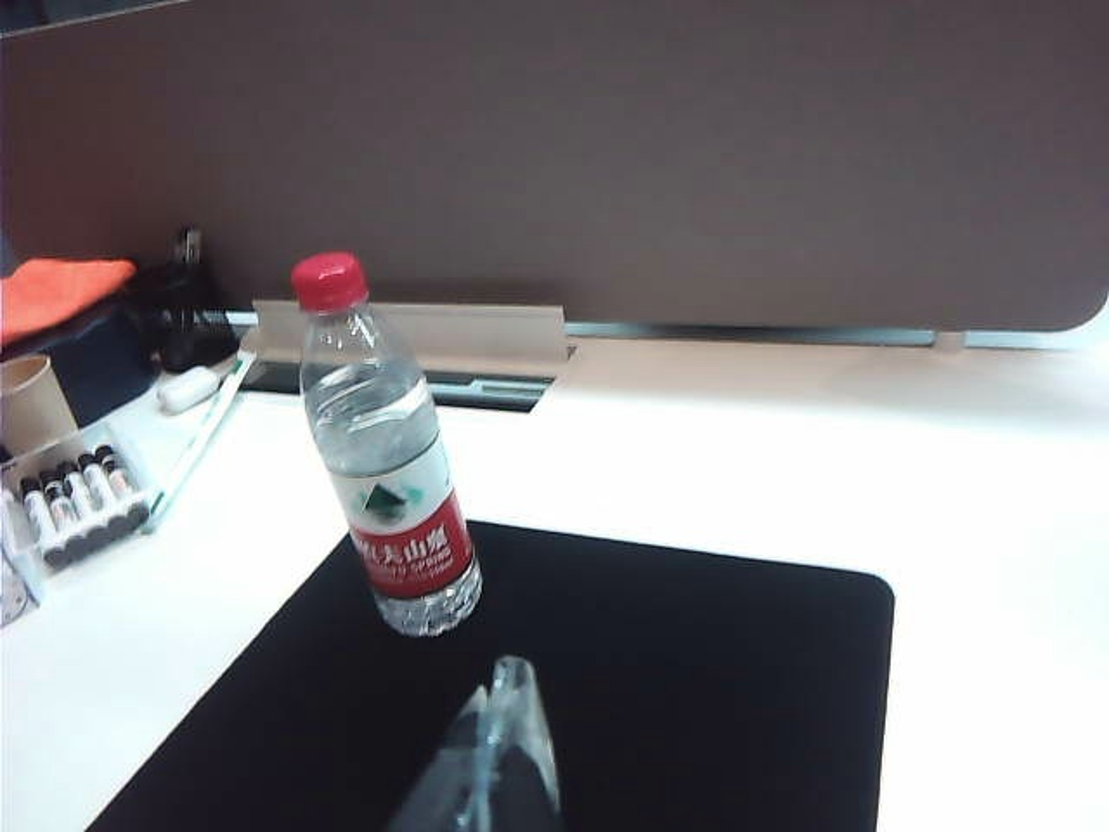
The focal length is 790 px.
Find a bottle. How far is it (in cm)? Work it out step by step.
Location: (383, 461)
Endpoints: (325, 464), (439, 422)
Size in the image = √((439 - 325)² + (464 - 422)²) = 121 px
Real size ≈ 6.1 cm
Depth = focal length · real size / size in the image = 790 · 6.1 / 121 = 39.8 cm
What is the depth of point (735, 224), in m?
0.640
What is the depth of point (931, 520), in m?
0.483
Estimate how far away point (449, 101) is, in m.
0.669
